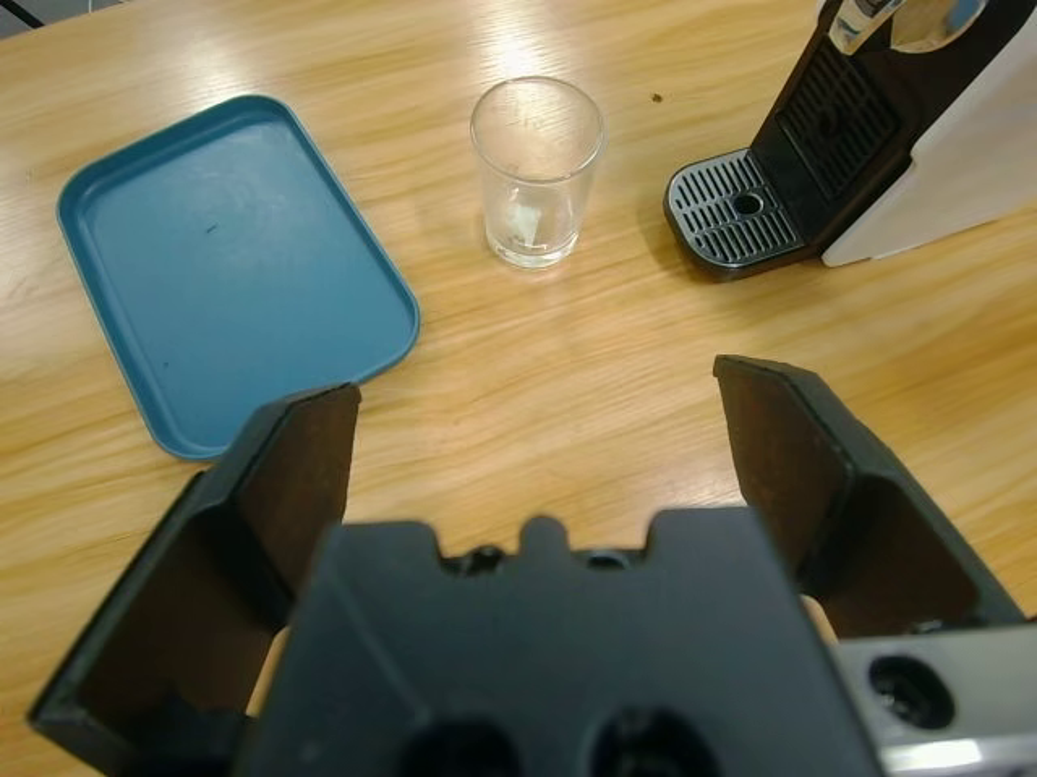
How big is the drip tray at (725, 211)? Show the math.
Physical span ≈ 8.1 cm
Opposite edges: (697, 164), (756, 263)
Span in the image = √((756 - 697)² + (263 - 164)²) = 115 px
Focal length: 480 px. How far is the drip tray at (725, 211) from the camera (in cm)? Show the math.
Distance from the camera = focal length × physical span / span in the image = 480 × 8.1 / 115 = 33.8 cm
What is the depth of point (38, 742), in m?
0.239
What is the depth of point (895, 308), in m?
0.334
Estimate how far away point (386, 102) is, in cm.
36.1
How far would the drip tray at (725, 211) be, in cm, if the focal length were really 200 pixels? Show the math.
Distance from the camera = focal length × physical span / span in the image = 200 × 8.1 / 115 = 14.1 cm
